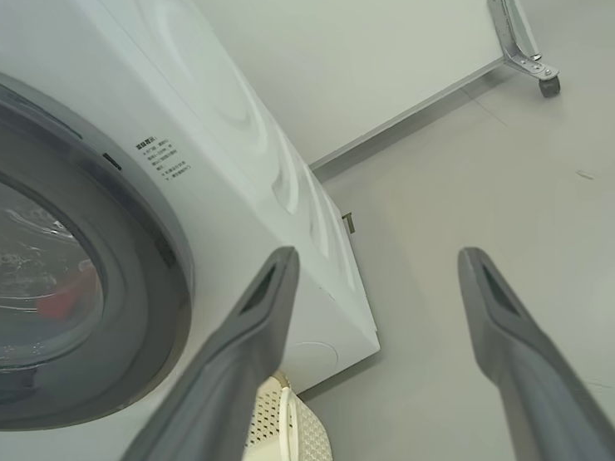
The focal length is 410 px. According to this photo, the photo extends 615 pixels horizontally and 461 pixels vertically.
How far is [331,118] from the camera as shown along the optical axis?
3.588 feet

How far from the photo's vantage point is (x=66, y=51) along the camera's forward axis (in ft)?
1.28

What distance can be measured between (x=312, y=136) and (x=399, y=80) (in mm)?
270

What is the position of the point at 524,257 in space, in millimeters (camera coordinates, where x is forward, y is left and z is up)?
(645, -368, -44)

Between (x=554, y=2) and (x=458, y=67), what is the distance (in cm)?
62.0

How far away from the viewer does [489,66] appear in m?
1.05

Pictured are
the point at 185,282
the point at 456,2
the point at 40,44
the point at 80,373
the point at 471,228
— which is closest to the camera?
the point at 40,44

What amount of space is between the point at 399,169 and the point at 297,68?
35.8cm

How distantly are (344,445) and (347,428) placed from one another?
1.04 inches

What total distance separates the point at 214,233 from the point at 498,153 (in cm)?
69.7

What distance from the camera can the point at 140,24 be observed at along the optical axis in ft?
1.52

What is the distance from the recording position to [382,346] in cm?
68.7

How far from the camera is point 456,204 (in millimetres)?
846

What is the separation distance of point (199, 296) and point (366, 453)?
1.077 ft

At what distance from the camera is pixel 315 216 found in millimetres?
761

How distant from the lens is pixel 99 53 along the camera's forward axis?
391 mm

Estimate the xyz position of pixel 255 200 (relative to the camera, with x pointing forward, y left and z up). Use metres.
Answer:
(0.503, 0.061, 0.036)

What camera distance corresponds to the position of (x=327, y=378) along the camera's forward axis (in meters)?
0.66

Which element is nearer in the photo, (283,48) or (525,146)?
(525,146)

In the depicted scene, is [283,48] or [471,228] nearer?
[471,228]

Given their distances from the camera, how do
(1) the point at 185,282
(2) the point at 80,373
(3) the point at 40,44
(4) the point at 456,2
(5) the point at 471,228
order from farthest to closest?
(4) the point at 456,2
(5) the point at 471,228
(2) the point at 80,373
(1) the point at 185,282
(3) the point at 40,44

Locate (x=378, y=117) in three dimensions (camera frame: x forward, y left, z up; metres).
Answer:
(1.099, -0.193, 0.307)

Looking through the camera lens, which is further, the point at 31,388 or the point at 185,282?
the point at 31,388
